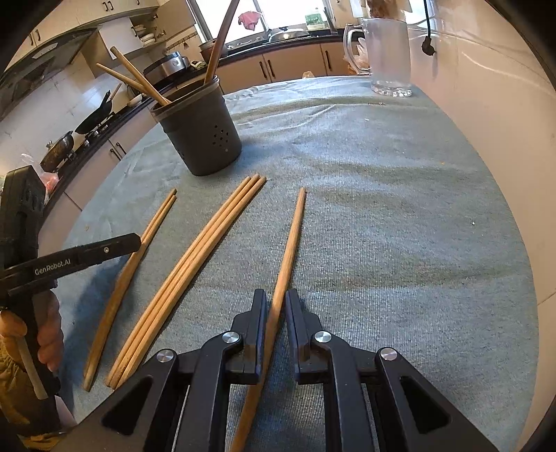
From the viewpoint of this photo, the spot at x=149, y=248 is 7.4 in away.
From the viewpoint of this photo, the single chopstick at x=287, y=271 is 5.2 in away.
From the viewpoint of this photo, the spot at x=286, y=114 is 10.7 in away.
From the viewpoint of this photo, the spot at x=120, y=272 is 7.2 in away.
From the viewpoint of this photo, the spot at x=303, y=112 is 10.5 in away.
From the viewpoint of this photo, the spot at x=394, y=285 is 4.4 in away.
